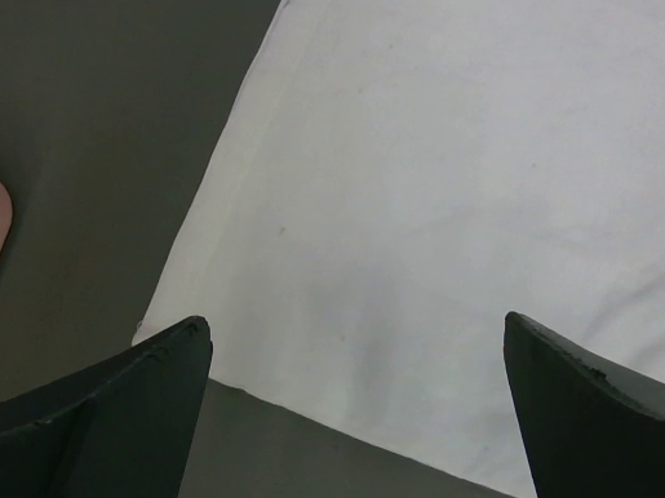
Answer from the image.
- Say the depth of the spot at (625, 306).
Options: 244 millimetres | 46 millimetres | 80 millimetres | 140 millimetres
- 244 millimetres
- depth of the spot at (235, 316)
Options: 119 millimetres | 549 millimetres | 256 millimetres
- 256 millimetres
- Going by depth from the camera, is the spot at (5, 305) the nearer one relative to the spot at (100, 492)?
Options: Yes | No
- No
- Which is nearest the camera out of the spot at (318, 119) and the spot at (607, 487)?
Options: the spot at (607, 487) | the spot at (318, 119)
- the spot at (607, 487)
